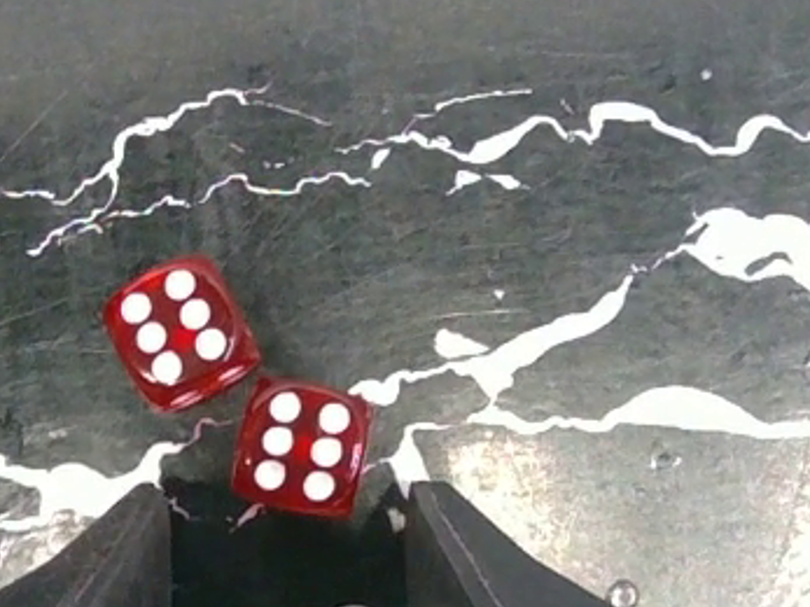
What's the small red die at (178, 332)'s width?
1.7 centimetres
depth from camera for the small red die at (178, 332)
14.0 centimetres
